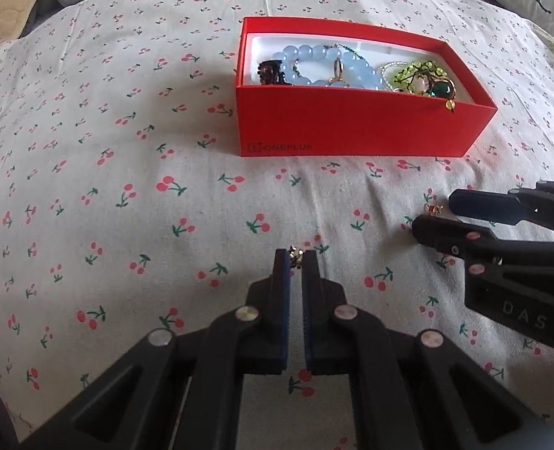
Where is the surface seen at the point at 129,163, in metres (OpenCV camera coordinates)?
(-0.097, -0.037, 0.162)

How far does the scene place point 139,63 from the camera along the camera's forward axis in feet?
0.712

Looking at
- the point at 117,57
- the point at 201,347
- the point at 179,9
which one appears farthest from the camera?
the point at 179,9

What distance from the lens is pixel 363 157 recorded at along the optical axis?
0.179m

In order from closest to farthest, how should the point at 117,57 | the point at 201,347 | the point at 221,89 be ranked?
the point at 201,347
the point at 221,89
the point at 117,57

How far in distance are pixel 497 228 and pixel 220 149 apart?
0.196 metres

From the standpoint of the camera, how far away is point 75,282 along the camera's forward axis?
12.7 cm

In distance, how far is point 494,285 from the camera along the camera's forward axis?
7.5cm

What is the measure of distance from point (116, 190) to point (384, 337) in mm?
161

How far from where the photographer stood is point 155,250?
137 millimetres

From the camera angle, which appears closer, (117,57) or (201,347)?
(201,347)

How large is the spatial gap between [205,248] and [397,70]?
0.597 feet

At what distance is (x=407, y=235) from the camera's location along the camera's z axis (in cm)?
15.0

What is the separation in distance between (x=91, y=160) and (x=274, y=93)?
13.8 centimetres

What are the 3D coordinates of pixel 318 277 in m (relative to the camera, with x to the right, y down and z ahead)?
(0.015, 0.020, 0.103)

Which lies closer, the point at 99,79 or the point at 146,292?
the point at 146,292

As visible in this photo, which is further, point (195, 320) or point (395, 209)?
point (395, 209)

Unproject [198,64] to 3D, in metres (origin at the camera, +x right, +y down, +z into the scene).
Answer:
(-0.073, -0.141, 0.214)

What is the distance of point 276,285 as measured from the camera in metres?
0.095

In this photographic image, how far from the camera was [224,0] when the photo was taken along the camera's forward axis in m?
0.269

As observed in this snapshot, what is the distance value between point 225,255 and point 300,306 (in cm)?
4.4

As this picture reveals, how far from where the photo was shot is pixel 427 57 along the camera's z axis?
180 mm

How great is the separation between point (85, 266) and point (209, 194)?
8.6 centimetres
